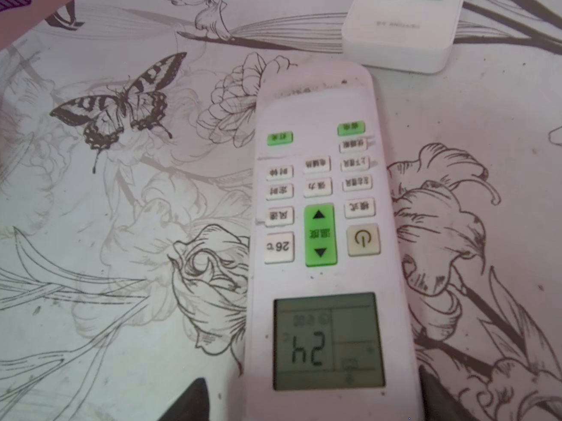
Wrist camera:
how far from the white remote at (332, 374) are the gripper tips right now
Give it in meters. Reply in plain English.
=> The distance from the fingertips to the white remote at (332, 374) is 0.013 meters.
